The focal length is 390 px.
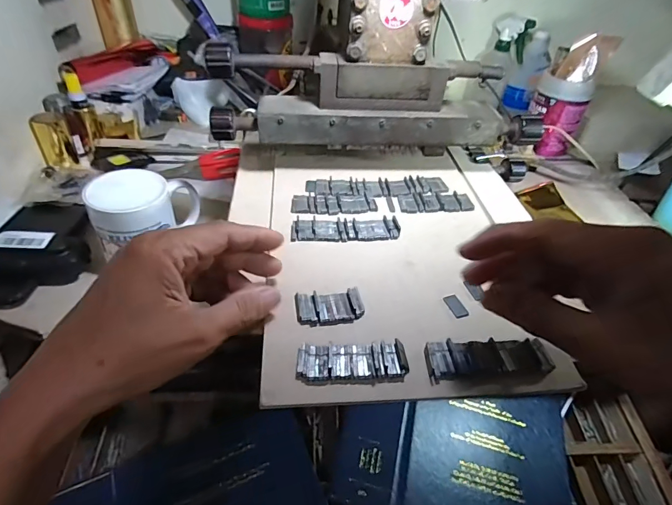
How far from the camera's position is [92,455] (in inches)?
19.27

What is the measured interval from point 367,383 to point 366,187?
217mm

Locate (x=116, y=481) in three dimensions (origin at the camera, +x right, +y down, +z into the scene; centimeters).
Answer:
(-25.7, 26.8, 45.8)

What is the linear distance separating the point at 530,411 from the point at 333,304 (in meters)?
0.43

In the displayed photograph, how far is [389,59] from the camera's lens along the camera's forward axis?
0.36m

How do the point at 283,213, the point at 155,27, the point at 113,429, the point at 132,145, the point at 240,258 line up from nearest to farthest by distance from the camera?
the point at 240,258, the point at 283,213, the point at 113,429, the point at 132,145, the point at 155,27

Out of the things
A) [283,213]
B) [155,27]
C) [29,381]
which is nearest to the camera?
[29,381]

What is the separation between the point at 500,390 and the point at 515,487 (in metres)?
0.34

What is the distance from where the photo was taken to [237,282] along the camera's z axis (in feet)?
0.93

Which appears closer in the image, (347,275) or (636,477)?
(347,275)

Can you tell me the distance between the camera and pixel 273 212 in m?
0.37

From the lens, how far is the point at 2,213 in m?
0.49

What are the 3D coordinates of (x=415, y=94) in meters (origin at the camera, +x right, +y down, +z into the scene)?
(0.078, -0.155, 0.385)

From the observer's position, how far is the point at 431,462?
0.50 m

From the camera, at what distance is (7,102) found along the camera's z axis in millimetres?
501

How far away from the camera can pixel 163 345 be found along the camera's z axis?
8.12 inches

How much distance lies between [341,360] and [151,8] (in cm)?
78.6

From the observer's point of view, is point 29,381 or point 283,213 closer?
point 29,381

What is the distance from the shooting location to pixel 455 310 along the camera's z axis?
29.1cm

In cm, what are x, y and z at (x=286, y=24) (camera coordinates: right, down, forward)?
(-9.3, -42.5, 73.0)

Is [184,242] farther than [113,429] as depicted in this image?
No

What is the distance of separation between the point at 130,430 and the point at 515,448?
514 mm

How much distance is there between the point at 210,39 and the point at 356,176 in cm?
52.6
